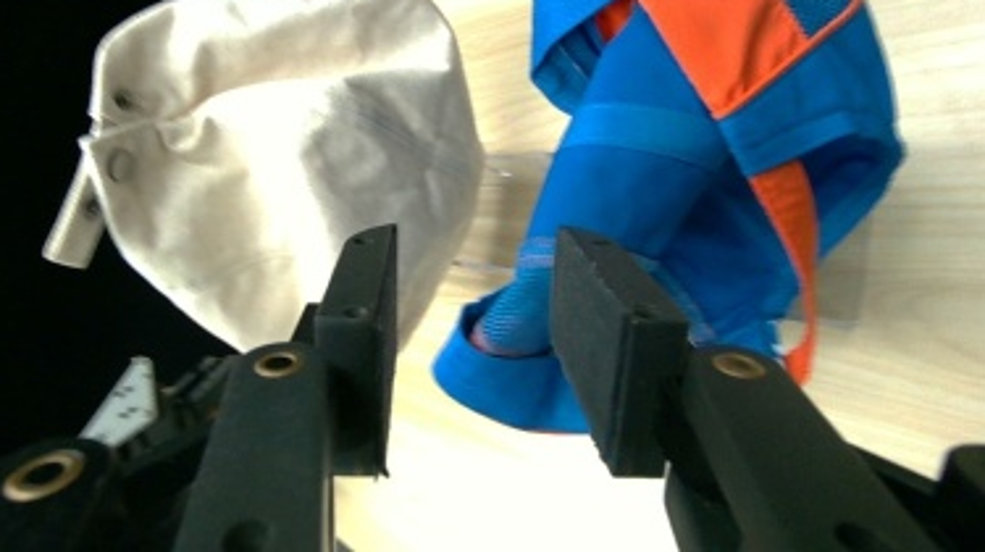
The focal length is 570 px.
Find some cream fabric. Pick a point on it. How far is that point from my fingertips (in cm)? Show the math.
Where the fingertips would meet: pixel (472, 269), depth ≈ 11.2 cm
Cream fabric: pixel (282, 138), depth ≈ 23.0 cm
Forward = object depth − fingertip depth = 23.0 − 11.2 = 11.8 cm
Right of the fingertips ≈ -6.7 cm
Down from the fingertips ≈ -4.6 cm
Total distance = √(forward² + right² + down²) = √(11.8² + (-6.7)² + (-4.6)²) = 14.3 cm
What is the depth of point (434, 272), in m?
0.280
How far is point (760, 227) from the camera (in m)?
0.207
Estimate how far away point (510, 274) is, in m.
0.393
